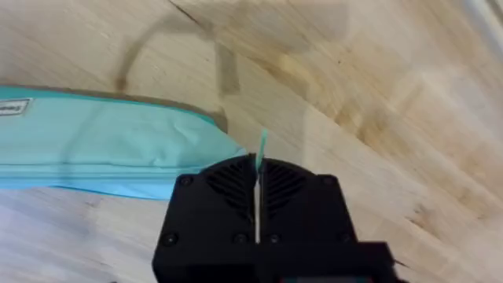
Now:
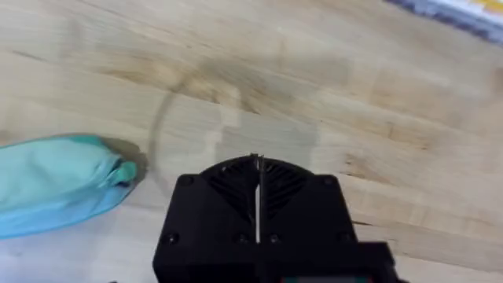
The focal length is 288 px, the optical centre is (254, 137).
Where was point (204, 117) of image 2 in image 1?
[320, 133]
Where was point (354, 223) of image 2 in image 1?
[395, 262]
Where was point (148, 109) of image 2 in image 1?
[275, 109]
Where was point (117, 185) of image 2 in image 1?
hidden
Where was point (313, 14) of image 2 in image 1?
[458, 72]
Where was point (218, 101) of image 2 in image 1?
[339, 121]
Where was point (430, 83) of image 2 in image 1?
out of view
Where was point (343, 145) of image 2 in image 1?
[420, 196]
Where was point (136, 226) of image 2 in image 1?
hidden
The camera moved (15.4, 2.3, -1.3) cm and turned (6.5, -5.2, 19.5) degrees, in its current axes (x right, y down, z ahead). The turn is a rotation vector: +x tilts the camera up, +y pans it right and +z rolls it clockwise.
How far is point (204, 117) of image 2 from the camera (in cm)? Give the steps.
Match in image 1: (320, 133)
Lens distortion: small
Corrected for the turn = (320, 133) rotated by (-6.5, 5.2, -19.5) degrees = (348, 139)
Shift in x = 348 - 204 = 144 px
Pixels from centre = 348 - 254 = 94 px
Depth = (focal length × move right - pixels from centre × move ahead) / shift = (288 × 15.4 - 94 × (-1.3)) / 144 = (4435.2 - (-122.2)) / 144 = 4557.4 / 144 = 31.6 cm
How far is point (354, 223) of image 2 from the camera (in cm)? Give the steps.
Match in image 1: (395, 262)
Lens distortion: small
Corrected for the turn = (395, 262) rotated by (-6.5, 5.2, -19.5) degrees = (481, 245)
Shift in x = 481 - 354 = 127 px
Pixels from centre = 481 - 254 = 227 px
Depth = (focal length × move right - pixels from centre × move ahead) / shift = (288 × 15.4 - 227 × (-1.3)) / 127 = (4435.2 - (-295.1)) / 127 = 4730.3 / 127 = 37.2 cm
